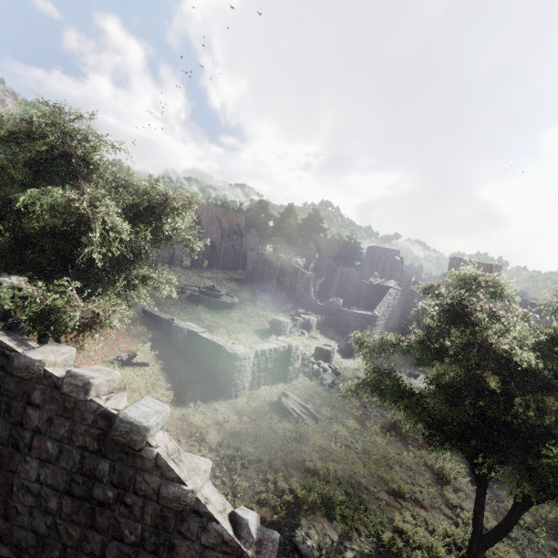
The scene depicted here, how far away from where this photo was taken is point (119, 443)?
5489 millimetres

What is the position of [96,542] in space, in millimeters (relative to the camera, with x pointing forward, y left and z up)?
(5574, 3459, -4996)

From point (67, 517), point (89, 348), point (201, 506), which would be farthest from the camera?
point (89, 348)

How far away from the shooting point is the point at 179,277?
1371 inches

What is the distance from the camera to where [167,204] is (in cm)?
986

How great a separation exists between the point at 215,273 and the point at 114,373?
122 feet

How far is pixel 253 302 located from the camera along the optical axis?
3425cm

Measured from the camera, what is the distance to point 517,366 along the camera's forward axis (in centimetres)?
819

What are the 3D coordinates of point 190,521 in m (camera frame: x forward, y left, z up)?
(5.32, 1.60, -4.38)

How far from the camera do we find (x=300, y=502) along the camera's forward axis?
10.2 meters

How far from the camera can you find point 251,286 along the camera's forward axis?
41.4 m

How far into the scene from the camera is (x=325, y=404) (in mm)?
17792

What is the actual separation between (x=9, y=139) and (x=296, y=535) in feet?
48.0

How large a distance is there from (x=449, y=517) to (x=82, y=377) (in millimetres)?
14440

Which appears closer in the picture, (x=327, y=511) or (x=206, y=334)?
(x=327, y=511)

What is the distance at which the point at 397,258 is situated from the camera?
4689 centimetres

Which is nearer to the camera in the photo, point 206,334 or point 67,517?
point 67,517

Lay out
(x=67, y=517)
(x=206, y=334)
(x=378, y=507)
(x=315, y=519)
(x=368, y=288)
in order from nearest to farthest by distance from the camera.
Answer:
(x=67, y=517) < (x=315, y=519) < (x=378, y=507) < (x=206, y=334) < (x=368, y=288)

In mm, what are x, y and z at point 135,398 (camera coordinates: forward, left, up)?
(12823, 6292, -5258)

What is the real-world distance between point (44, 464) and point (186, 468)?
9.19ft

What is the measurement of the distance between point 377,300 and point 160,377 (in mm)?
32430

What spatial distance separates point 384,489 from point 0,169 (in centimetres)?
1726

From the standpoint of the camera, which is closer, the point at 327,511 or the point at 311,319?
the point at 327,511
